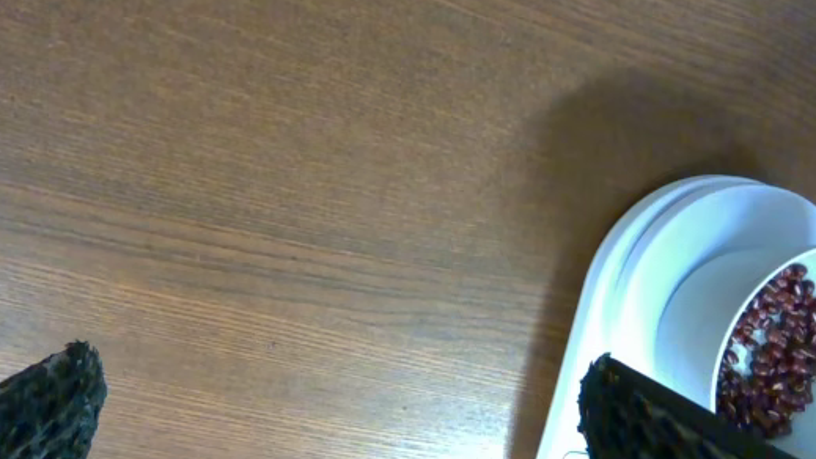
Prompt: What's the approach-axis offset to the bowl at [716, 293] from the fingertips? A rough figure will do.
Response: 12 centimetres

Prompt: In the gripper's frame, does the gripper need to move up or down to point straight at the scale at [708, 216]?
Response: down

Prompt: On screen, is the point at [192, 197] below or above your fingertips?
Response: above

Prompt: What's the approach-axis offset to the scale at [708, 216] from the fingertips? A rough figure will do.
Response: 15 centimetres

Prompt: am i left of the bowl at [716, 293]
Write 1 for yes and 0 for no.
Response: 1

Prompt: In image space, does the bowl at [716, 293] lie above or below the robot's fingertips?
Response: above

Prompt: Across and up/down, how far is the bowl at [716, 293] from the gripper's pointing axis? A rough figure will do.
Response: 17 centimetres to the right and 7 centimetres down

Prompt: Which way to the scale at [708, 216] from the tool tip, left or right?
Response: right

